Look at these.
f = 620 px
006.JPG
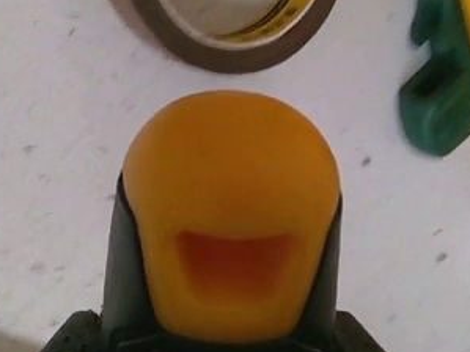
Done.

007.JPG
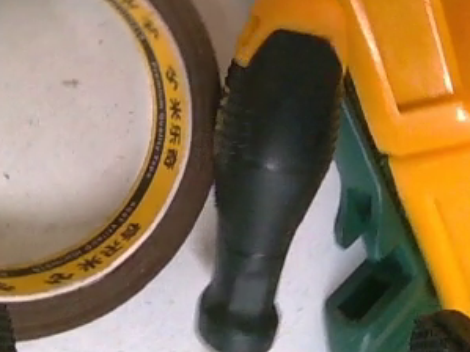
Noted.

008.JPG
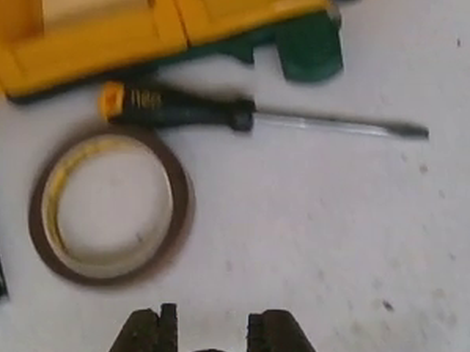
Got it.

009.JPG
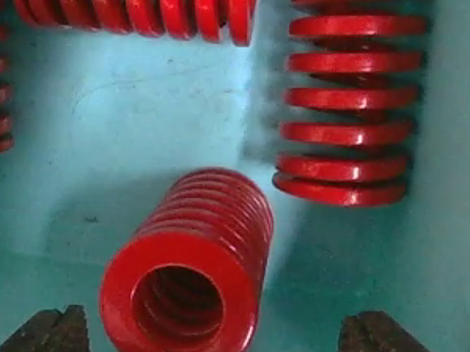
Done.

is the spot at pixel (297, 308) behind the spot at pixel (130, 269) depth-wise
Yes

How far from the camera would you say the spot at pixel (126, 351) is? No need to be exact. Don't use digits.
Five inches

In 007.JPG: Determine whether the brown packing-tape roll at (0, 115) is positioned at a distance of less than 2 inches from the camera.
No

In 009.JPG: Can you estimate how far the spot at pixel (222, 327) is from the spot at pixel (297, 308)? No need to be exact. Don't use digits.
Two inches

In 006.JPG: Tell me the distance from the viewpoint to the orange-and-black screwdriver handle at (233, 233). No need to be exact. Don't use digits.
Three inches

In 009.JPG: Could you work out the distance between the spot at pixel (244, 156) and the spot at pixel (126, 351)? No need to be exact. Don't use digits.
Two inches

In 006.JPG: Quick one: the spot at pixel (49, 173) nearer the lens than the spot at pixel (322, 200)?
No

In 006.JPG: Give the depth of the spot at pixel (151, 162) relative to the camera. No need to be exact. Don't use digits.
Three inches

